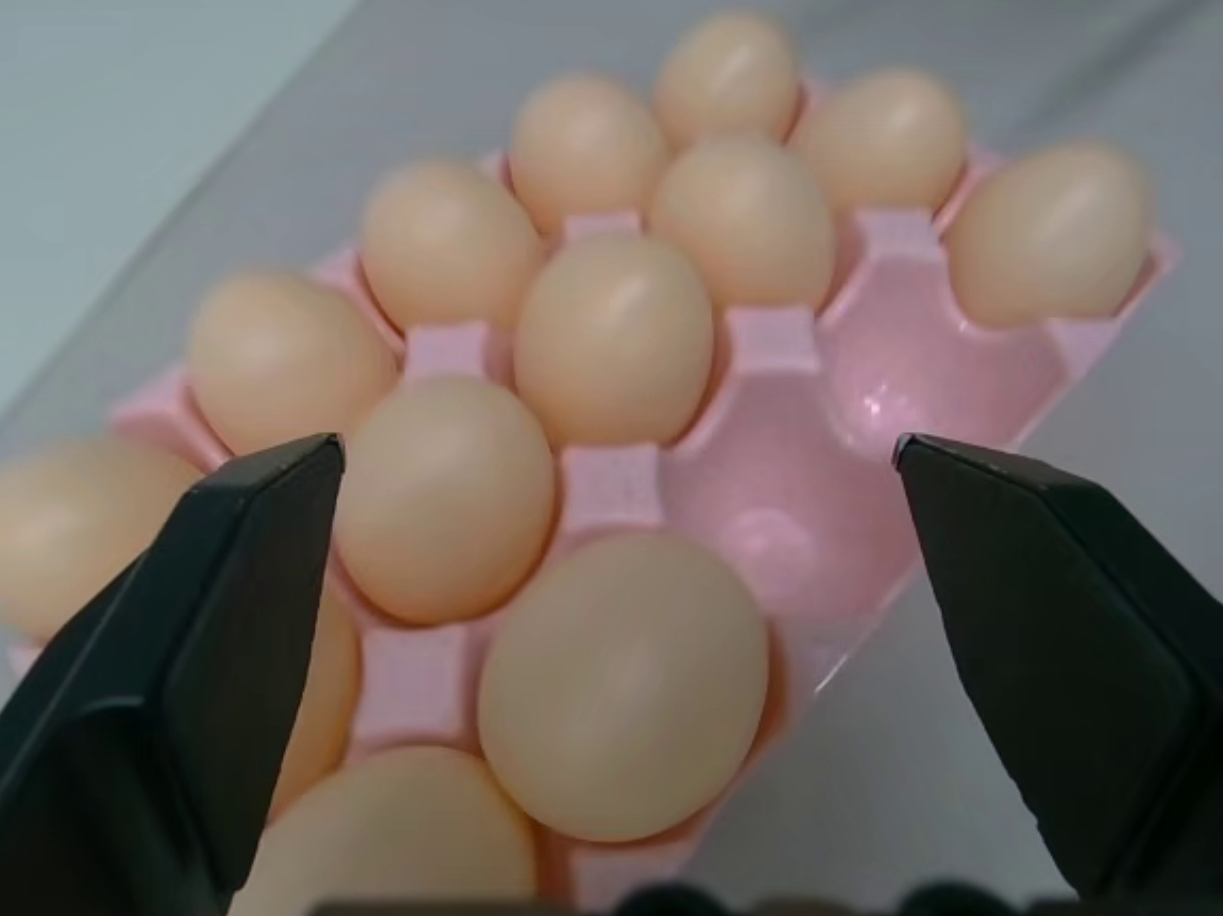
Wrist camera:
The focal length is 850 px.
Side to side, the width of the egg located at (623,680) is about 1.5 inches.
